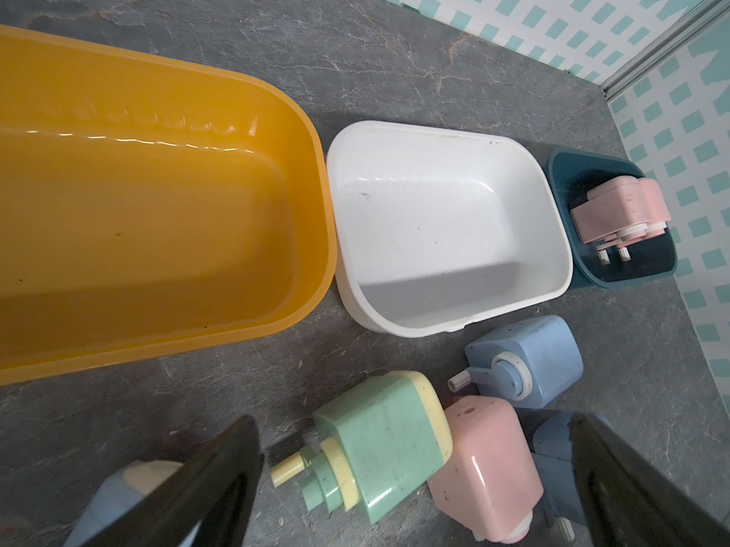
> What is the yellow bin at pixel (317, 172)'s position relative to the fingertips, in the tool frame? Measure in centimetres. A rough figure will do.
Left 6cm, then up 4cm, then forward 15cm
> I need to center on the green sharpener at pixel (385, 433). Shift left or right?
Left
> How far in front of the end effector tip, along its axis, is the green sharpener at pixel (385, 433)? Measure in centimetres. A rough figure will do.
5cm
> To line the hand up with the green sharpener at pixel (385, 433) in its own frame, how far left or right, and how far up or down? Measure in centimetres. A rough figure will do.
Left 1cm, then down 7cm
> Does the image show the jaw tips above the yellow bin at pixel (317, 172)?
No
